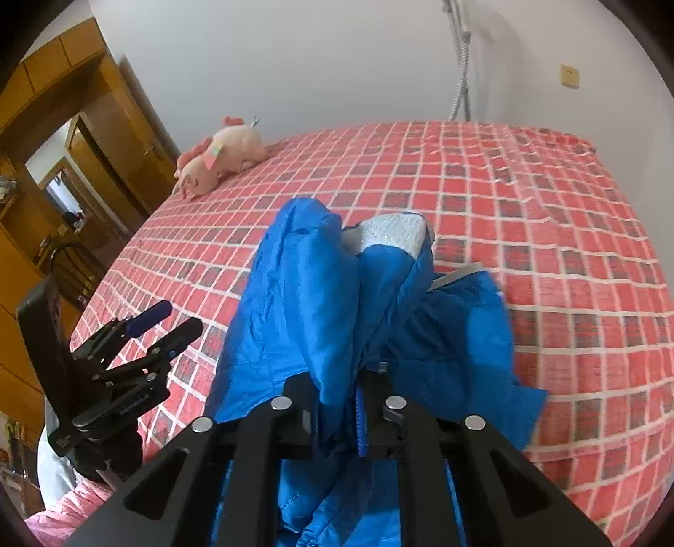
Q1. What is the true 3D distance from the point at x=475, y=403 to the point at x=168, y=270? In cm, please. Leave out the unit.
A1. 59.7

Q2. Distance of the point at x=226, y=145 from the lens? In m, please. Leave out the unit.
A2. 0.624

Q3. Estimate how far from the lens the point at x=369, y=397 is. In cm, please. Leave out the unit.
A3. 8.0

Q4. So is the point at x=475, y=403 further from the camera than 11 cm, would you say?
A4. Yes.

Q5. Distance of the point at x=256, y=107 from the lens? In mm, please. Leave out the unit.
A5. 1072

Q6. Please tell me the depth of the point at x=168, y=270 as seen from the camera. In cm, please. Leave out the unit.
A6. 48.9

